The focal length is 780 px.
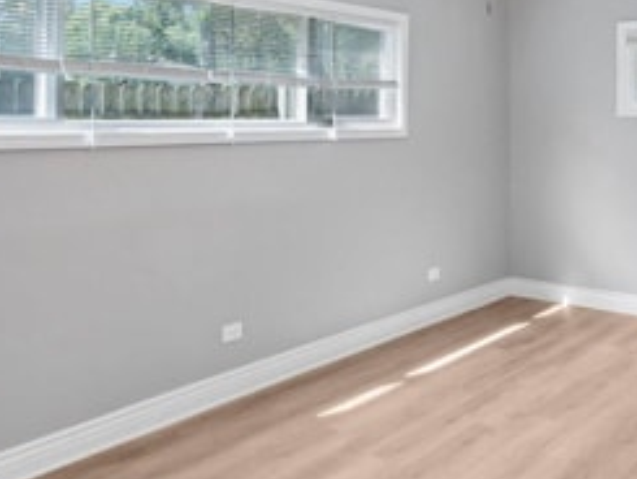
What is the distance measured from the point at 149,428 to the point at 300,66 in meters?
2.08

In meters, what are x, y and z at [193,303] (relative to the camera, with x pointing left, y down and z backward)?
(0.60, 0.29, -4.03)

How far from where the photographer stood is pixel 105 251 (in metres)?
3.64

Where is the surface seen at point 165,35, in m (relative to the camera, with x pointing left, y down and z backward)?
(0.74, -1.00, -3.78)

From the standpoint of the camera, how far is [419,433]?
380 centimetres

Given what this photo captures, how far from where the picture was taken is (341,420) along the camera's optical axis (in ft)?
13.0

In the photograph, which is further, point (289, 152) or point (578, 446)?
point (289, 152)

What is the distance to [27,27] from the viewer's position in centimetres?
329

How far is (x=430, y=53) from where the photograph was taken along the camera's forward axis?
17.5 feet

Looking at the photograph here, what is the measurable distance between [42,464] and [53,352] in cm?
45

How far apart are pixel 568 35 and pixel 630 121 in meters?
0.81

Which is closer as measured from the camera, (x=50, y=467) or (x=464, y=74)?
(x=50, y=467)

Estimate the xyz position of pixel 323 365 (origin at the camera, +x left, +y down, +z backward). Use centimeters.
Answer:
(-5, 71, -476)

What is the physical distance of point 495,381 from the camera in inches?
175

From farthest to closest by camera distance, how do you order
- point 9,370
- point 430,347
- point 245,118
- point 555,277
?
point 555,277 → point 430,347 → point 245,118 → point 9,370

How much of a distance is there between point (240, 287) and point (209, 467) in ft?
3.29

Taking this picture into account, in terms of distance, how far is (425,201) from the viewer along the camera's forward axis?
17.8 ft

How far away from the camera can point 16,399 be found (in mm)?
3418

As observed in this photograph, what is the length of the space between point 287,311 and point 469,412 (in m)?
1.15

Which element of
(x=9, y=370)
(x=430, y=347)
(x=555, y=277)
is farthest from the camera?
(x=555, y=277)

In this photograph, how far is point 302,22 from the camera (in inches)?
177

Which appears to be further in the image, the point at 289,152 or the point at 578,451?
the point at 289,152

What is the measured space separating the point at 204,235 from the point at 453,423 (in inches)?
60.0
